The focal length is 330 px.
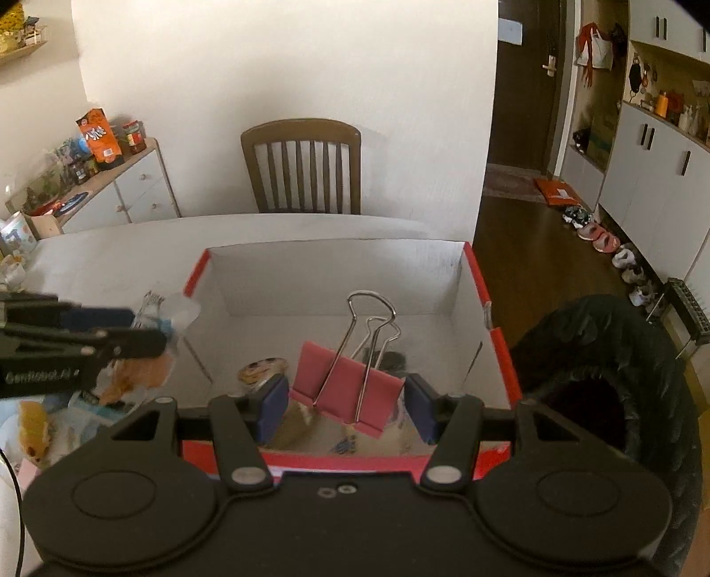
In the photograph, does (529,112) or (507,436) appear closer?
(507,436)

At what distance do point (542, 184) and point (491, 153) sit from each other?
1.658 ft

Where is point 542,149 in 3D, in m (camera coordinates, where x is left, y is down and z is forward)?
(-1.702, -1.355, 2.294)

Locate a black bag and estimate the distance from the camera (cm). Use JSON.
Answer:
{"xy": [621, 377], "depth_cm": 30.6}

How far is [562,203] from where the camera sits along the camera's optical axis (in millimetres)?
1990

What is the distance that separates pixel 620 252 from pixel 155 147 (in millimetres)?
2540

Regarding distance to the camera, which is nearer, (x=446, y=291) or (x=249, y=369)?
(x=249, y=369)

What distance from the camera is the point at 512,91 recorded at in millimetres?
1982

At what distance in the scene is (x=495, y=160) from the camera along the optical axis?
2.432 metres

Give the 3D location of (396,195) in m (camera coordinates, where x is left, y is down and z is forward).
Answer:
(-0.187, -0.413, 1.195)

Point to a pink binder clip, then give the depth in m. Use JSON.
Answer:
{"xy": [346, 391], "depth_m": 0.135}

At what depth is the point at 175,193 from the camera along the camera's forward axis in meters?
1.243

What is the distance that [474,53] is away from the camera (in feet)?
2.544

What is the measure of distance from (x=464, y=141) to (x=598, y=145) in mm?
1600

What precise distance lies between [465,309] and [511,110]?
267.0 cm

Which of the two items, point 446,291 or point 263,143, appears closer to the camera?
point 446,291

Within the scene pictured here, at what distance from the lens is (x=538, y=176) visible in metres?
2.384

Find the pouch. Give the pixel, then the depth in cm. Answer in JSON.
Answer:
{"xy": [147, 377], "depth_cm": 15.1}

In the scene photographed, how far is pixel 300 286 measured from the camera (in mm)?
360

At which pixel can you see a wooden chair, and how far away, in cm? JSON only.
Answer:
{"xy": [302, 167], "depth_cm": 112.6}

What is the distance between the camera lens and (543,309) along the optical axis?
1374 mm
